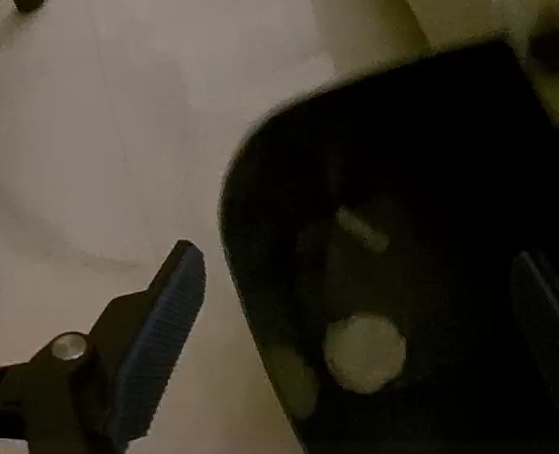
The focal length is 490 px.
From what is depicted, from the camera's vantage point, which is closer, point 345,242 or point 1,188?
point 345,242

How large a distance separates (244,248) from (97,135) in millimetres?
363

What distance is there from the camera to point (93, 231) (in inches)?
18.88

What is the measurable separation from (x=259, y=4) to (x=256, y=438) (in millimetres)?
454

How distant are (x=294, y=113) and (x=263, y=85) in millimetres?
310

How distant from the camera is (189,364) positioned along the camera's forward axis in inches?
18.35

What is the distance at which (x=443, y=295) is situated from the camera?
1.401 feet

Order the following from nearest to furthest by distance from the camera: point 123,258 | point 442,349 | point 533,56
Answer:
1. point 533,56
2. point 442,349
3. point 123,258

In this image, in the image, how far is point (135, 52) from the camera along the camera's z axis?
497mm

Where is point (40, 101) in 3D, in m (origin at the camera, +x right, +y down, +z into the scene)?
(-0.275, -0.125, 0.494)

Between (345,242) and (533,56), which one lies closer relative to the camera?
(533,56)

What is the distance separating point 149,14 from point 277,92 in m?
0.179

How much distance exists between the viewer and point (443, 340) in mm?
422

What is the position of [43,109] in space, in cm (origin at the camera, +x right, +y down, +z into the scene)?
(-26.9, -11.6, 49.3)

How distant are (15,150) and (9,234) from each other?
0.092m

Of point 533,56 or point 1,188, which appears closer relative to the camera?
point 533,56

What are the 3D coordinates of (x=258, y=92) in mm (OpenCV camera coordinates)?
(-23, -136, 487)

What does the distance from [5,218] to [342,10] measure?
44.0 cm

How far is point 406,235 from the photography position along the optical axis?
1.426 feet

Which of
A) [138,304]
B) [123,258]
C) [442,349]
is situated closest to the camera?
[138,304]

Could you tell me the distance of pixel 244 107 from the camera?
1.594ft

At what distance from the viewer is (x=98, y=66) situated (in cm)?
49.6

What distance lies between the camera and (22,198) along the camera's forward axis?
1.587 ft
